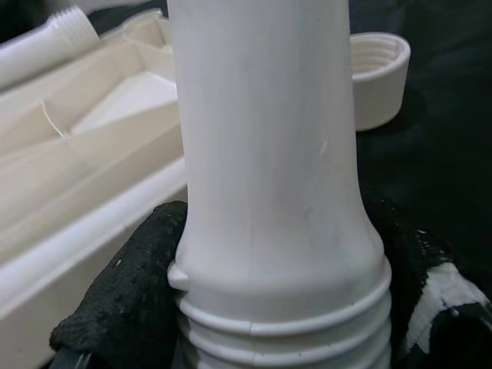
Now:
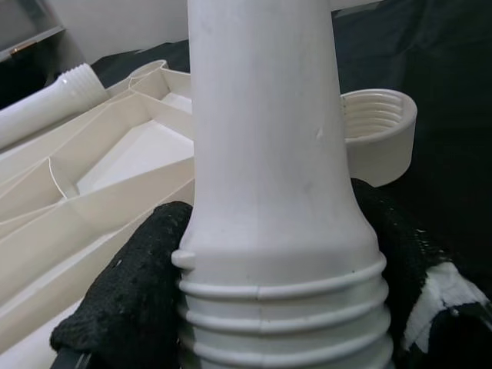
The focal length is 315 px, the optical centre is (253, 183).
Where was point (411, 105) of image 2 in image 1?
[405, 48]
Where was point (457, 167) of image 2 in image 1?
[443, 110]
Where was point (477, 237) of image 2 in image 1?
[455, 170]
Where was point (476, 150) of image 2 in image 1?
[463, 95]
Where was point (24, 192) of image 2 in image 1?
[20, 133]
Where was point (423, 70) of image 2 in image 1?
[420, 23]
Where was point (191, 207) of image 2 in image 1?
on the gripper
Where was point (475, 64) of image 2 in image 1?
[472, 18]
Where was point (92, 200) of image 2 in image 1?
[90, 138]
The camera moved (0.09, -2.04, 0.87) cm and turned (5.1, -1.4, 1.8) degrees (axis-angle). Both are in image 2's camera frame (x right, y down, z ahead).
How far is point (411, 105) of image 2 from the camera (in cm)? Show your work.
Match in image 1: (405, 48)
Lens distortion: small
Corrected for the turn = (405, 48) rotated by (-5.1, 1.4, -1.8) degrees = (405, 74)
Parallax in y = 74 - 105 = -31 px
Pixels from centre = 74 - 183 = -109 px
Depth = (focal length · move down - pixels from centre · move ahead) / parallax = (315 · (-2.04) - (-109) · 0.87) / (-31) = (-642.6 - (-94.83)) / (-31) = -547.77 / (-31) = 17.7 cm
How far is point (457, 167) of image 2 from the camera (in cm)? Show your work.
Match in image 1: (443, 110)
Lens distortion: small
Corrected for the turn = (443, 110) rotated by (-5.1, 1.4, -1.8) degrees = (448, 132)
Parallax in y = 132 - 167 = -35 px
Pixels from centre = 132 - 183 = -51 px
Depth = (focal length · move down - pixels from centre · move ahead) / parallax = (315 · (-2.04) - (-51) · 0.87) / (-35) = (-642.6 - (-44.37)) / (-35) = -598.23 / (-35) = 17.1 cm
